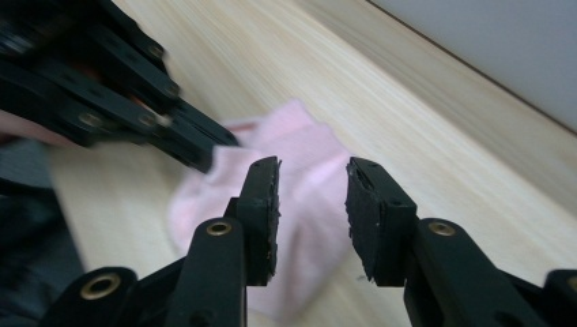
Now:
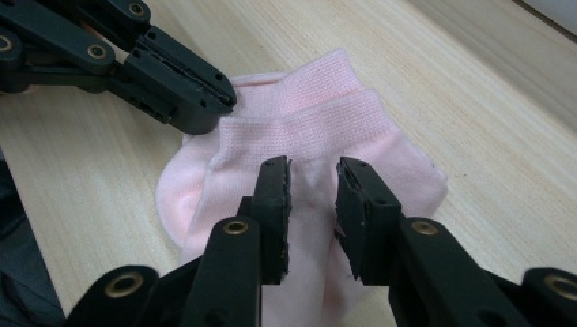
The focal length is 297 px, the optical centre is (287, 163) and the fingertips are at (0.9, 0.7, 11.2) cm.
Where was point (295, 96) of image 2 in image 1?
[270, 131]
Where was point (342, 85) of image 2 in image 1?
[302, 121]
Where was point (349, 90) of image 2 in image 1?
[307, 124]
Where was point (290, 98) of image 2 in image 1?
[267, 133]
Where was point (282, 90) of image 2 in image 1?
[264, 130]
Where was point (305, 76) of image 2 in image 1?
[280, 119]
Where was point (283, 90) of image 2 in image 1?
[264, 130]
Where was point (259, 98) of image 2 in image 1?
[247, 136]
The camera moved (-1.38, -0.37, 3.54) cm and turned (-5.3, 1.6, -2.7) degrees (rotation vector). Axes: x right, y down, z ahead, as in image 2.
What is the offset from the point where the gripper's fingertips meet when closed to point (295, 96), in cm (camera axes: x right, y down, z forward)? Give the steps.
Same point in image 1: (270, 131)
Lens distortion: small
Corrected for the turn = (270, 131) rotated by (5.3, -1.6, 2.7) degrees = (264, 102)
Shift in x = 264 - 295 = -31 px
Pixels from centre = 264 - 287 = -23 px
Depth = (focal length * move right - pixels from centre * move ahead) / shift = (297 * (-1.38) - (-23) * 3.54) / (-31) = (-409.86 - (-81.42)) / (-31) = -328.44 / (-31) = 10.6 cm
Right of the camera = (x - centre x) * depth / focal length = (295 - 287) * 10.6 / 297 = 0.3 cm
Down from the camera = (y - centre y) * depth / focal length = (96 - 163) * 10.6 / 297 = -2.4 cm
Offset = (right, down, depth) - fingertips = (0.3, -2.4, 10.6) - (0.9, 0.7, 11.2) = (-0.6, -3.1, -0.6) cm
Is that point where the fingertips would close? no
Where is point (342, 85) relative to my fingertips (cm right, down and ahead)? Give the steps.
Same point in image 1: (302, 121)
Lens distortion: small
Corrected for the turn = (302, 121) rotated by (5.3, -1.6, 2.7) degrees = (297, 93)
Shift in x = 297 - 342 = -45 px
Pixels from centre = 297 - 287 = 10 px
Depth = (focal length * move right - pixels from centre * move ahead) / shift = (297 * (-1.38) - 10 * 3.54) / (-45) = (-409.86 - 35.4) / (-45) = -445.26 / (-45) = 9.9 cm
Right of the camera = (x - centre x) * depth / focal length = (342 - 287) * 9.9 / 297 = 1.8 cm
Down from the camera = (y - centre y) * depth / focal length = (85 - 163) * 9.9 / 297 = -2.6 cm
Offset = (right, down, depth) - fingertips = (1.8, -2.6, 9.9) - (0.9, 0.7, 11.2) = (0.9, -3.3, -1.3) cm
Is that point where the fingertips would close? no
